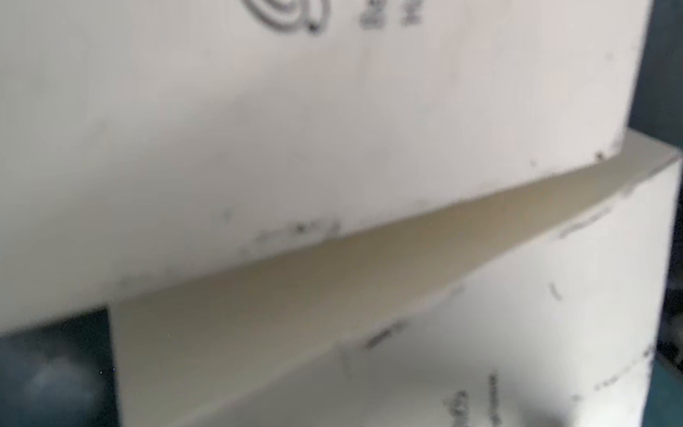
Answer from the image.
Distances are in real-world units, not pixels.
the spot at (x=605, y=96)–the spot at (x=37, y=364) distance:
9 centimetres
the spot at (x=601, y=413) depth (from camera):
10 centimetres
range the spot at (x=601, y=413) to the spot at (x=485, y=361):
4 centimetres
